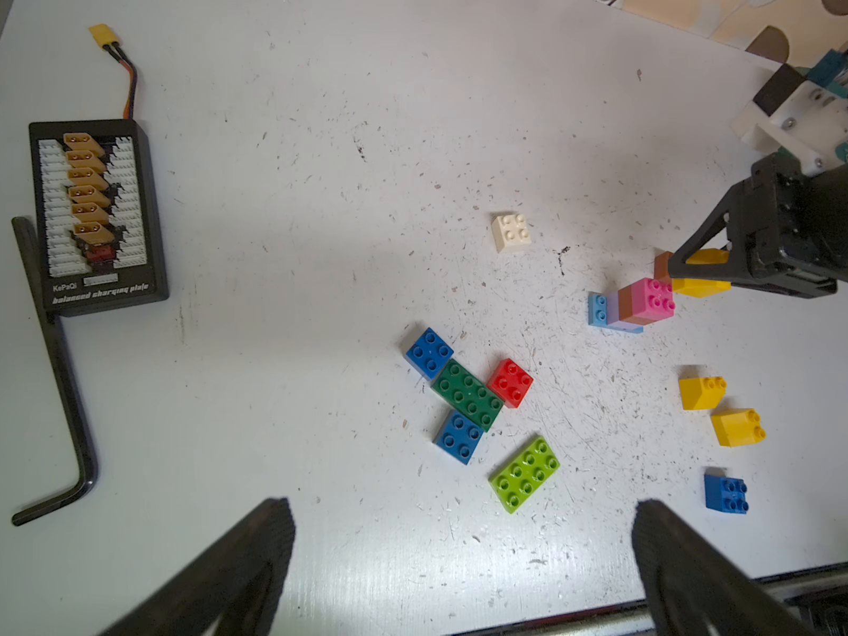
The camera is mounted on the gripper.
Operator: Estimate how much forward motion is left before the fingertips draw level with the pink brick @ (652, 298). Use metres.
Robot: About 0.246 m.
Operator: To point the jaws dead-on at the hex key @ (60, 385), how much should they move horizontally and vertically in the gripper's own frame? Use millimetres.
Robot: Left 286 mm, down 65 mm.
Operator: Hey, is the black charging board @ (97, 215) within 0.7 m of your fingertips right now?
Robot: Yes.
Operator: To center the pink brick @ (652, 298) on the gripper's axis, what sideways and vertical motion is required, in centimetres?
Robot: Right 18.1 cm, down 4.8 cm.
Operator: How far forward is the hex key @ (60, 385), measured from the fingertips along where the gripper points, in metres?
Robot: About 0.142 m.
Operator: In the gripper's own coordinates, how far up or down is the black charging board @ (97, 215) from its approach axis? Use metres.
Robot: Up 0.033 m.
